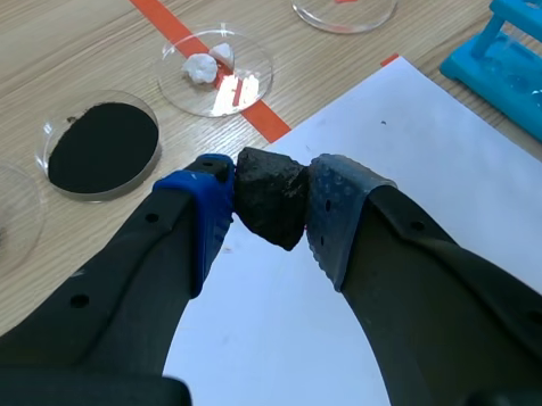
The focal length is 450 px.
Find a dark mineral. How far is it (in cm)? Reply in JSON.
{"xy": [270, 185], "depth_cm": 14.8}
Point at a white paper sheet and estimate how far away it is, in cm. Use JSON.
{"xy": [273, 356], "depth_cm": 24.9}
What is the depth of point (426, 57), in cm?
35.3
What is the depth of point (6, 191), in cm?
30.9
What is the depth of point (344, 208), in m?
0.123
